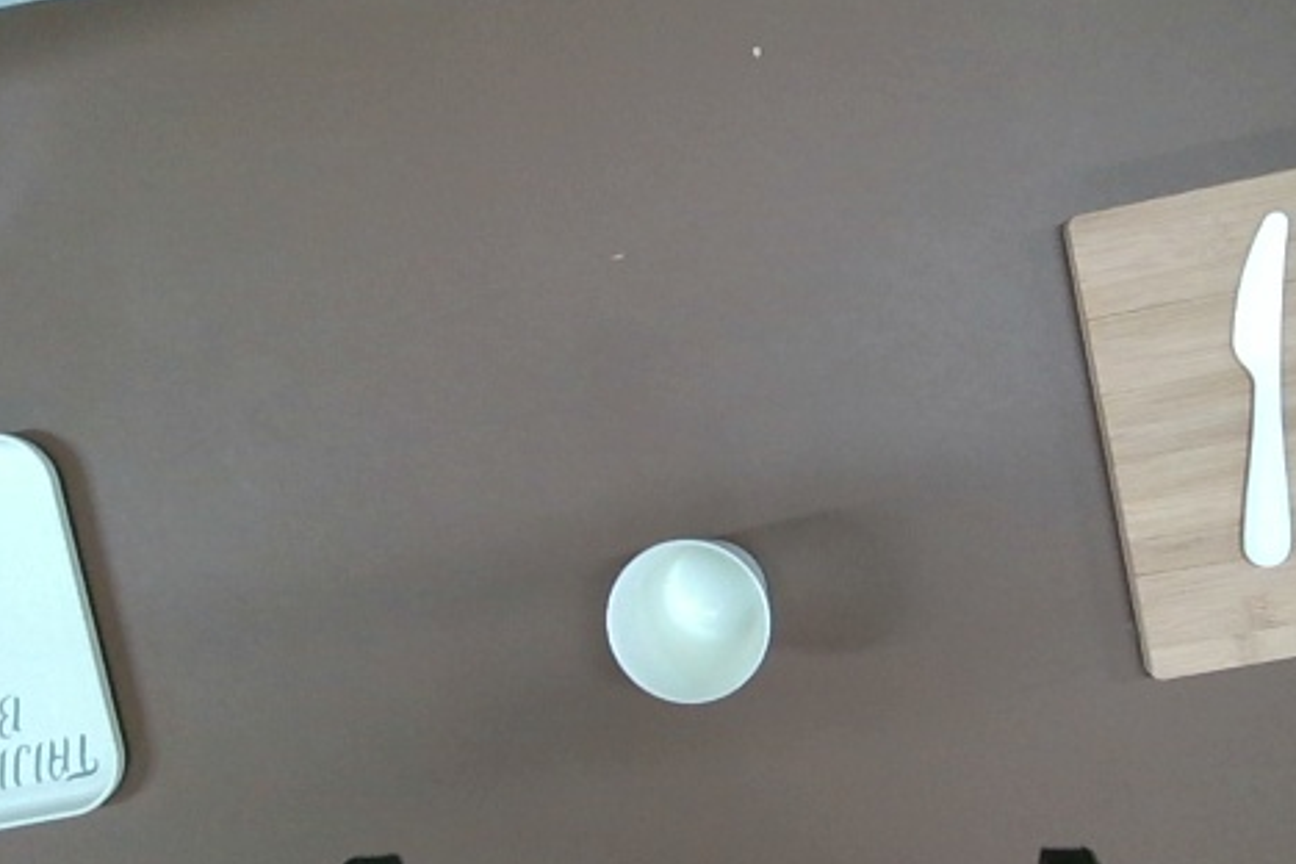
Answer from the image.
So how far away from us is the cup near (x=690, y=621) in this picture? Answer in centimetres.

The cup near (x=690, y=621) sits about 54.9 cm away.

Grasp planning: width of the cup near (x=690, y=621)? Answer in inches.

It measures about 3.1 in.

